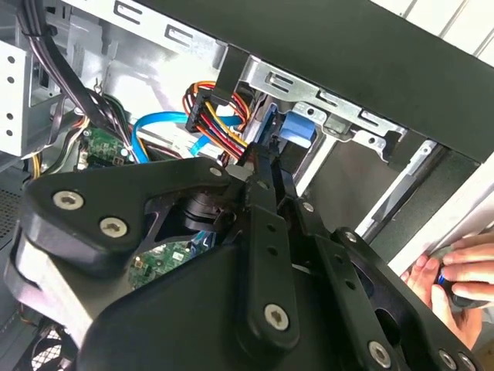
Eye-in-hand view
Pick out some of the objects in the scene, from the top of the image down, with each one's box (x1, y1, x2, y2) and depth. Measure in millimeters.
- black cable bundle: [17, 0, 107, 129], 154 mm
- multicolored power cable: [182, 81, 251, 159], 169 mm
- blue plastic latch: [279, 112, 315, 148], 157 mm
- green circuit board: [85, 128, 130, 168], 326 mm
- green circuit board: [129, 242, 191, 289], 410 mm

